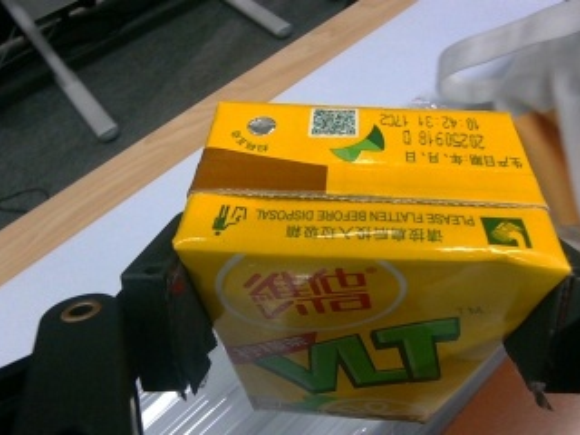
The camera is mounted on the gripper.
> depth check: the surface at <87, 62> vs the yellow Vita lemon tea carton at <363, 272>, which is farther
The surface at <87, 62>
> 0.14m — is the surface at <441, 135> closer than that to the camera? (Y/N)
Y
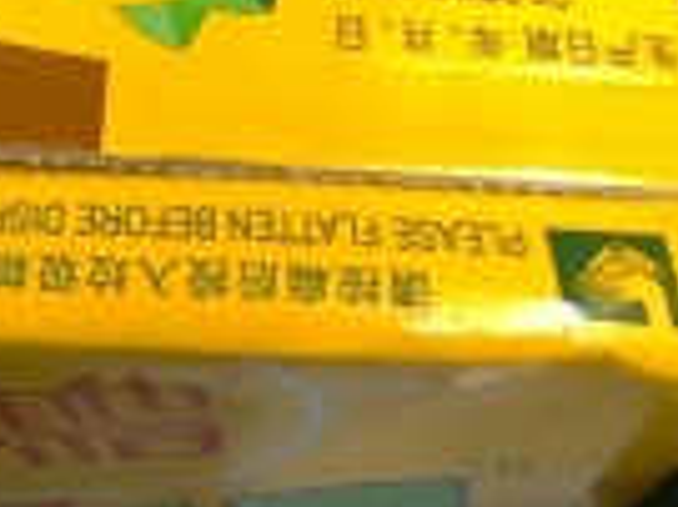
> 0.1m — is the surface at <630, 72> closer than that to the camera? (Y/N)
Y
